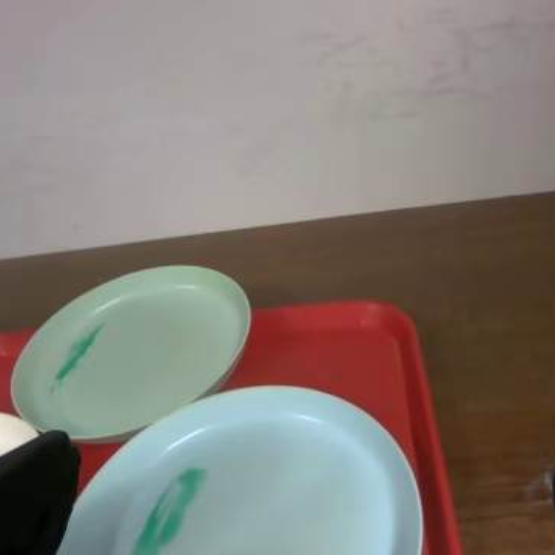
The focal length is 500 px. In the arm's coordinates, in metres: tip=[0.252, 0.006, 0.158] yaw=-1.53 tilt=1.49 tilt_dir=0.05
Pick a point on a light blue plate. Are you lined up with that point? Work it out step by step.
Light blue plate: pixel (273, 464)
Going straight down, the gripper lands: below the image
Error right in the image ≈ -0.049 m
Error up in the image ≈ 0.142 m
Image right, in the arm's axes = (cos(yaw), sin(yaw)) = (cos(-1.53), sin(-1.53)) = (0.041, -0.999)
Image up, in the arm's axes = (-sin(yaw), cos(yaw)) = (0.999, 0.041)
Move = error right × image right + error up × image up = -0.049 × (0.041, -0.999) + 0.142 × (0.999, 0.041) = (0.140, 0.055) m
Goal = tip + move = (0.252, 0.006) + (0.140, 0.055) = (0.392, 0.061) m
Length of the move = √(0.140² + 0.055²) = 0.150 m
Lined up (within 0.02 m)? 0.150 ≥ 0.02, so no
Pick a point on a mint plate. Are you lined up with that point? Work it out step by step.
Mint plate: pixel (134, 347)
Going straight down, the gripper lands: below the image
Error right in the image ≈ -0.177 m
Error up in the image ≈ 0.271 m
Image right, in the arm's axes = (cos(yaw), sin(yaw)) = (cos(-1.53), sin(-1.53)) = (0.041, -0.999)
Image up, in the arm's axes = (-sin(yaw), cos(yaw)) = (0.999, 0.041)
Move = error right × image right + error up × image up = -0.177 × (0.041, -0.999) + 0.271 × (0.999, 0.041) = (0.263, 0.188) m
Goal = tip + move = (0.252, 0.006) + (0.263, 0.188) = (0.515, 0.194) m
Length of the move = √(0.263² + 0.188²) = 0.323 m
Lined up (within 0.02 m)? 0.323 ≥ 0.02, so no
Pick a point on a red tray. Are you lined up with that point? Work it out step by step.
Red tray: pixel (403, 347)
Going straight down, the gripper lands: below the image
Error right in the image ≈ 0.043 m
Error up in the image ≈ 0.235 m
Image right, in the arm's axes = (cos(yaw), sin(yaw)) = (cos(-1.53), sin(-1.53)) = (0.041, -0.999)
Image up, in the arm's axes = (-sin(yaw), cos(yaw)) = (0.999, 0.041)
Move = error right × image right + error up × image up = 0.043 × (0.041, -0.999) + 0.235 × (0.999, 0.041) = (0.237, -0.033) m
Goal = tip + move = (0.252, 0.006) + (0.237, -0.033) = (0.489, -0.027) m
Length of the move = √(0.237² + (-0.033)²) = 0.239 m
Lined up (within 0.02 m)? 0.239 ≥ 0.02, so no
